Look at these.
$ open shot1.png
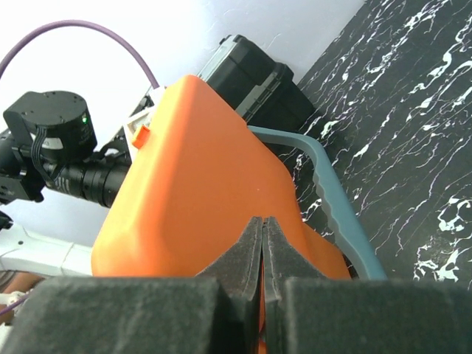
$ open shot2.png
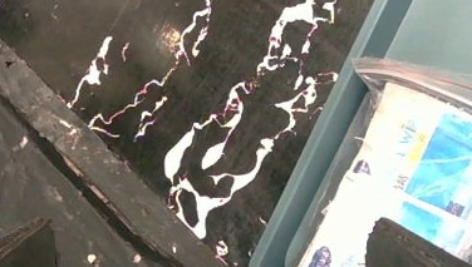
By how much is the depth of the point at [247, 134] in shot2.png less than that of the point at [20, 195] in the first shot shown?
14.4 cm.
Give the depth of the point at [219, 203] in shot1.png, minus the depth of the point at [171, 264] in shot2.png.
-8.4 cm.
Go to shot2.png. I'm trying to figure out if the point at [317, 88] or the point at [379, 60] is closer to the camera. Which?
The point at [379, 60].
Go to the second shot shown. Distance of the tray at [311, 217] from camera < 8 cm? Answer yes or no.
No.
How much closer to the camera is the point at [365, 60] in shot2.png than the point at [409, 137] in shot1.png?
23.0 cm.
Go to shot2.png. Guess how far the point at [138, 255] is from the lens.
Approx. 27.2 cm.
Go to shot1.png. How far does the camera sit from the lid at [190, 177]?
Approx. 17.3 cm.
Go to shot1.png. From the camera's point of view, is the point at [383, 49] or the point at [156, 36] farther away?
The point at [156, 36].
